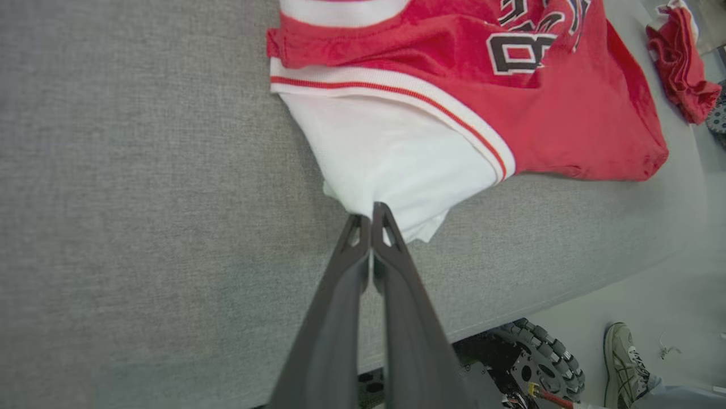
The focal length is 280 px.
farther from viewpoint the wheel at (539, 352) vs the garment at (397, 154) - the wheel
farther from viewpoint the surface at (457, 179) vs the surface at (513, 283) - the surface at (513, 283)
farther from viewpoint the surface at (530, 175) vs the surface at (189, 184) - the surface at (530, 175)
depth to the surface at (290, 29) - 13.1 centimetres
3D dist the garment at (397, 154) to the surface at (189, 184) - 10.0 centimetres
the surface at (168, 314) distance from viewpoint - 12.5 centimetres
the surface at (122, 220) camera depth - 11.9 centimetres
